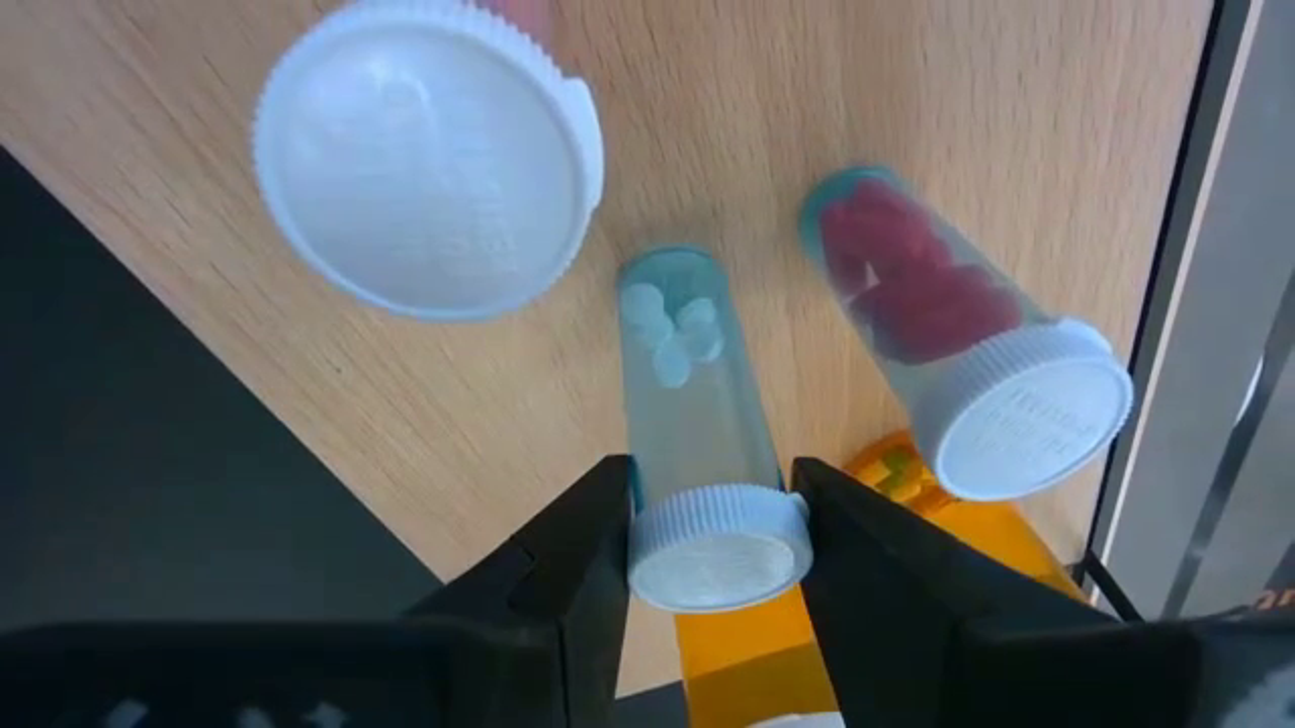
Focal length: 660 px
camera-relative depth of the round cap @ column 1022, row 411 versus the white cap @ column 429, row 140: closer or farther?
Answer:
farther
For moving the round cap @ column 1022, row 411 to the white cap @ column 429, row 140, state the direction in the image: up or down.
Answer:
up
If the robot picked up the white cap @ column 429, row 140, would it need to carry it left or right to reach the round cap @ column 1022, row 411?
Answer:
right
